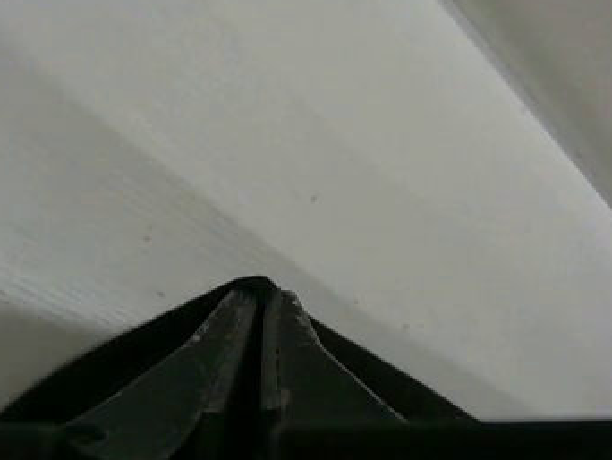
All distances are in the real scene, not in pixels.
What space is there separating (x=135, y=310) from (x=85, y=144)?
0.227 ft

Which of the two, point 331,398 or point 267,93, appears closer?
point 331,398

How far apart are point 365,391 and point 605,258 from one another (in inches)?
20.30

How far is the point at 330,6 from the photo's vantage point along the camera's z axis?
375 millimetres

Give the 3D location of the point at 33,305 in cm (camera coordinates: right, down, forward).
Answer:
(-10.0, 2.8, 25.2)

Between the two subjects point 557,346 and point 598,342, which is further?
point 598,342

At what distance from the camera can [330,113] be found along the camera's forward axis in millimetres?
366

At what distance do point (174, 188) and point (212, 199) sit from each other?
0.063ft

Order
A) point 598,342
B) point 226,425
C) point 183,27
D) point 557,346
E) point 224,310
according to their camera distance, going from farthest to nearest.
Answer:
point 598,342 → point 557,346 → point 183,27 → point 224,310 → point 226,425

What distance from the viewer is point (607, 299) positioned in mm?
548

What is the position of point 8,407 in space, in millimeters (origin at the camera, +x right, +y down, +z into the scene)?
(-105, 63, 242)

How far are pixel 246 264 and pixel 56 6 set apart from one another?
135 millimetres

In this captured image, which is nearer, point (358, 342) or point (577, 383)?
point (358, 342)

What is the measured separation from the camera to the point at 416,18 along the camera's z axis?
0.425 m

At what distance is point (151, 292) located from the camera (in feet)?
0.936

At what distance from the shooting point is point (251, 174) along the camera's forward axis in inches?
12.87

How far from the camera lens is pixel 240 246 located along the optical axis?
31.8 cm

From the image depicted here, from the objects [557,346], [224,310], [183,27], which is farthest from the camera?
[557,346]

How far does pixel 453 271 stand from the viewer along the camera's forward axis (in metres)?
0.422

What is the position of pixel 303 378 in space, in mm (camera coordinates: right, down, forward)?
(0, 20, 94)

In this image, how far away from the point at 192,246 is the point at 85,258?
1.95 inches

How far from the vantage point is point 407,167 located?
0.404m

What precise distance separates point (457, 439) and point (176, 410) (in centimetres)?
5.5
